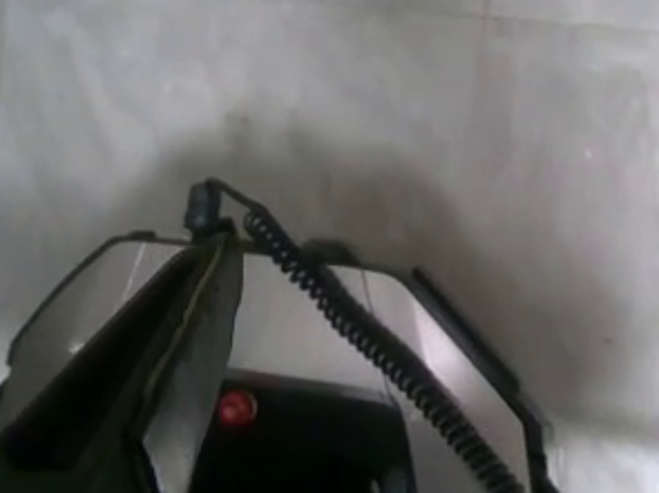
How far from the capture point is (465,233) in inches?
29.56

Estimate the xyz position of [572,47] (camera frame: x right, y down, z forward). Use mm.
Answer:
(242, -200, 709)

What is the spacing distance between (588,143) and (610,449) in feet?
1.02

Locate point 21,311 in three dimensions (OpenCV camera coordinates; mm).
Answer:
(-357, 78, 949)

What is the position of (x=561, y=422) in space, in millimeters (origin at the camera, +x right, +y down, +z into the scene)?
(235, 180, 716)

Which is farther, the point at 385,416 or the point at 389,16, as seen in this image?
the point at 389,16

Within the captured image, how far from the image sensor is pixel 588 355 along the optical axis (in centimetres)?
70.7

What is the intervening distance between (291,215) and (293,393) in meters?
0.29

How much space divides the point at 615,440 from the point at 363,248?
0.33 meters

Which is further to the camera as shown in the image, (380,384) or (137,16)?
(137,16)

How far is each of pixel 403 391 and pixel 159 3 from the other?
560mm

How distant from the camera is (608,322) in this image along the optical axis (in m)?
0.70

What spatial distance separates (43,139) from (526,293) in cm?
58.5

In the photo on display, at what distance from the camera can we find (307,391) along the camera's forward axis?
0.57m

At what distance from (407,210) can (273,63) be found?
0.716 feet

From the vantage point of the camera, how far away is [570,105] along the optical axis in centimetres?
71.0

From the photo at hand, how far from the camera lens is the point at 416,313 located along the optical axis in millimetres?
538

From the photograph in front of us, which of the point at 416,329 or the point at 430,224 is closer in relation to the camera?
the point at 416,329

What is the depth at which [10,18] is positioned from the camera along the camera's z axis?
3.085ft

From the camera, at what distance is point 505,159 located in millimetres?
734

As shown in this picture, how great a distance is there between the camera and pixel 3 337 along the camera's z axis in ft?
3.16
